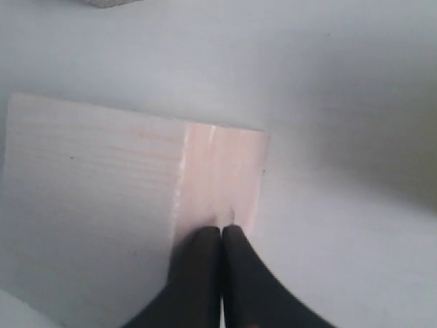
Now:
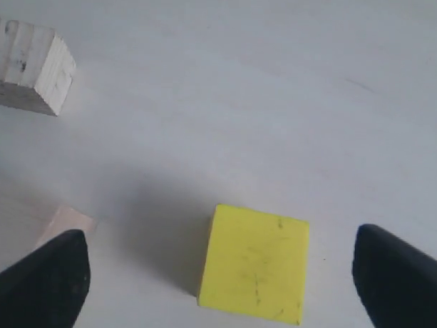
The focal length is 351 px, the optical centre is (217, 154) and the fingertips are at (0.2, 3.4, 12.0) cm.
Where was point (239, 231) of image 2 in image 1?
out of view
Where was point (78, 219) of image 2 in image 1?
[234, 139]
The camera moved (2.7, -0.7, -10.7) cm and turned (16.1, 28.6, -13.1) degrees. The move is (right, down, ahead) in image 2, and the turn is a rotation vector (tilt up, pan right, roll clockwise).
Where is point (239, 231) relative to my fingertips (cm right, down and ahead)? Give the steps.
In image 1: out of view, so can't triangulate
Estimated depth ≈ 21.5 cm
Right of the camera = (x − centre x) × depth ÷ focal length = (239 − 217) × 21.5 ÷ 351 = 1.3 cm
Down from the camera = (y − centre y) × depth ÷ focal length = (231 − 154) × 21.5 ÷ 351 = 4.7 cm
From the fingertips = (right, down, depth) − fingertips = (1.3, 4.7, 21.5) − (0.2, 3.4, 12.0) = (1.1, 1.3, 9.5) cm
Between the fingers? no
